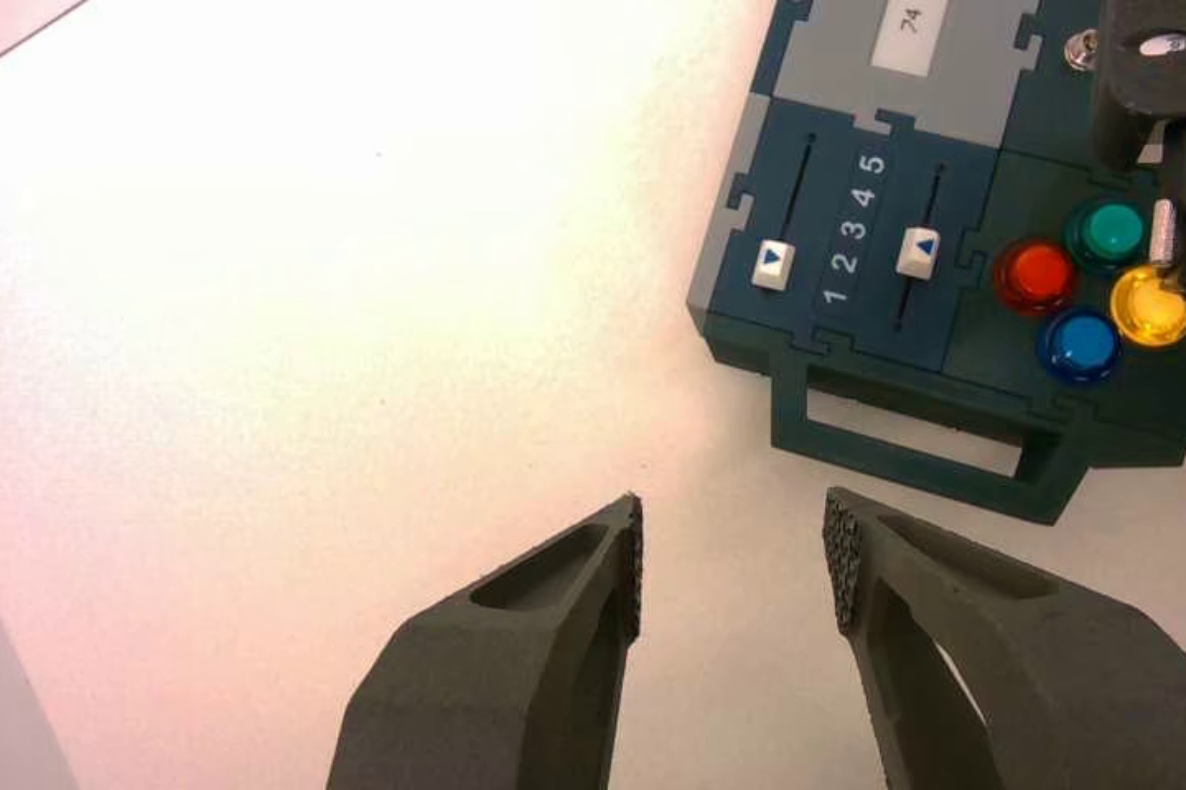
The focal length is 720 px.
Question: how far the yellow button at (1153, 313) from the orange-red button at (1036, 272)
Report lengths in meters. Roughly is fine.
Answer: Measured point to point, the yellow button at (1153, 313) and the orange-red button at (1036, 272) are 0.05 m apart.

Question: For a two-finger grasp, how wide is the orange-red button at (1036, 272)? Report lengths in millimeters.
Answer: The estimated width of the orange-red button at (1036, 272) is 32 mm.

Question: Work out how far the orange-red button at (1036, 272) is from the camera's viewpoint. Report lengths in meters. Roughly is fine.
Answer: The orange-red button at (1036, 272) lies at roughly 0.28 m from the camera.

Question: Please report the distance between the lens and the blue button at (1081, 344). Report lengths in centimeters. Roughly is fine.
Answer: In camera coordinates, the blue button at (1081, 344) has a depth of 27 cm.

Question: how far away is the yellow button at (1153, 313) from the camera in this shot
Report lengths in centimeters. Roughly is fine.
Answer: The yellow button at (1153, 313) lies at roughly 27 cm from the camera.

